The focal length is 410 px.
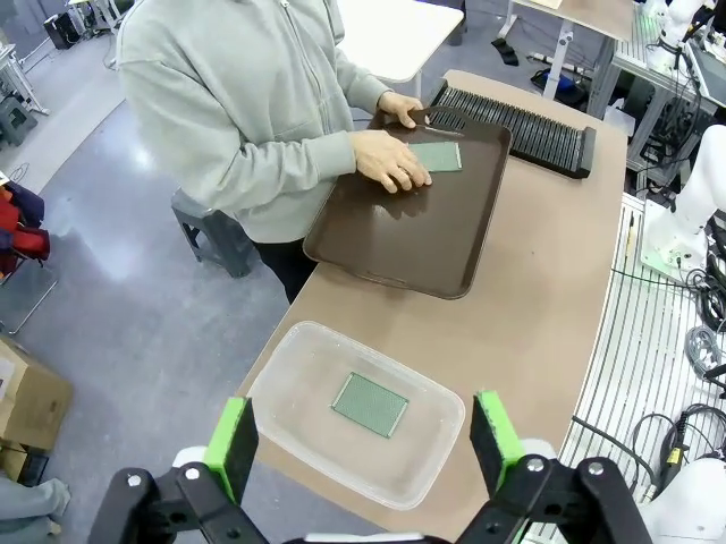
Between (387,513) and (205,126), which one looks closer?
(205,126)

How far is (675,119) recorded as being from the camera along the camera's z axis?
1.673 meters

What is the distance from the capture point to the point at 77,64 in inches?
130.42

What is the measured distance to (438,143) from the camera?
775 mm

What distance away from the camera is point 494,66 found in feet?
8.618

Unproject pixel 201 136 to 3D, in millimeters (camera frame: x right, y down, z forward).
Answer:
(-247, -209, 560)

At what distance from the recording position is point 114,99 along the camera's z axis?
2789mm

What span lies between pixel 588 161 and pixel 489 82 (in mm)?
413

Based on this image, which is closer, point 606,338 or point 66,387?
point 606,338

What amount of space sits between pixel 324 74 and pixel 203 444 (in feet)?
4.870

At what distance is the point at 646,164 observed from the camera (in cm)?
186.6

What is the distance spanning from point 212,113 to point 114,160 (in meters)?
2.434

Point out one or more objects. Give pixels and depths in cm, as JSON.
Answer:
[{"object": "tub", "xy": [283, 384], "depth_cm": 71.8}, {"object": "brown tray", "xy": [398, 237], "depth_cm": 68.9}]

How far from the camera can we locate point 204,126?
56.2cm

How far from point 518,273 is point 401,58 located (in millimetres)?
829

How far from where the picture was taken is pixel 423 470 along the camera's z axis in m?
0.635

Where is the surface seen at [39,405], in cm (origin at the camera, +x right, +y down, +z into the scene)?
(-151.2, 60.3, 139.2)

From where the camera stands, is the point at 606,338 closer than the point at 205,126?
No
